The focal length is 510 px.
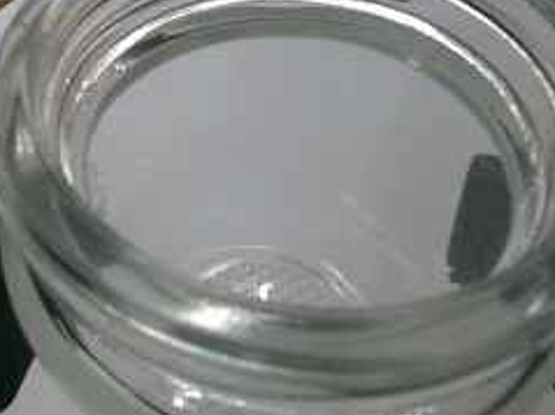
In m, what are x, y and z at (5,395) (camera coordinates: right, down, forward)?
(-0.044, 0.031, 0.078)

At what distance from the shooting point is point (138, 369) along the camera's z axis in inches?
2.77

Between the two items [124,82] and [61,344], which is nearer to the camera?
[61,344]

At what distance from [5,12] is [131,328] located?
13.61 inches

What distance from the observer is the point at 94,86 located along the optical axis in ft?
0.396

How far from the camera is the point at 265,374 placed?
63 mm

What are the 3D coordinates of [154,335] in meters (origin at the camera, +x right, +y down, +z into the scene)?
(-0.016, 0.017, 0.064)

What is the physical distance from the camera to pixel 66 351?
2.82 inches

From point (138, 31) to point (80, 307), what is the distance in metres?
0.087

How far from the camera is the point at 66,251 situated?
6.9cm

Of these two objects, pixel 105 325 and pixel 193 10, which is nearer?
pixel 105 325

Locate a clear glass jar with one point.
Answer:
(314,216)

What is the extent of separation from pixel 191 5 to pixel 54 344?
0.098 meters

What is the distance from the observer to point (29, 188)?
7.5 centimetres

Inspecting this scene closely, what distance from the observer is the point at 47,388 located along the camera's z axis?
19.6 cm

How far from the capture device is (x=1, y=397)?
0.077 meters
